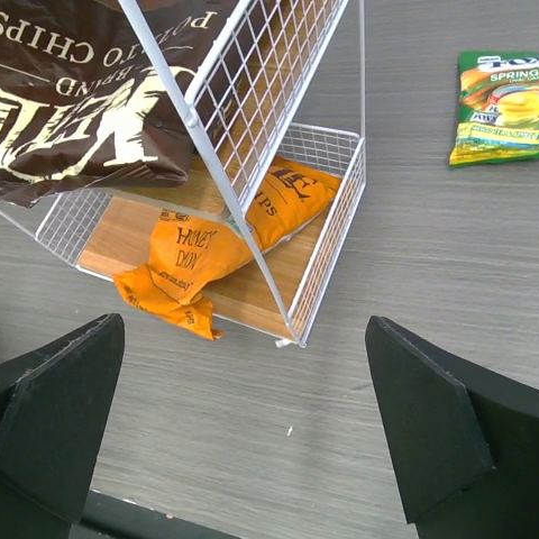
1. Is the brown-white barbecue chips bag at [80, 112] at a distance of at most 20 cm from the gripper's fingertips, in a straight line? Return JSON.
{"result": true}
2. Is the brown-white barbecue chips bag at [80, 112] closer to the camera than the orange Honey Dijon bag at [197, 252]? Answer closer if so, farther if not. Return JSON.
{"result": "closer"}
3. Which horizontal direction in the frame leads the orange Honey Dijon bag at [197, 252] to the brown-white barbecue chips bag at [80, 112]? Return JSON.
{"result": "left"}
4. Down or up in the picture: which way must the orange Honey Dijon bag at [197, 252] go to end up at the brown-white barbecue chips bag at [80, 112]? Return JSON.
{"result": "up"}
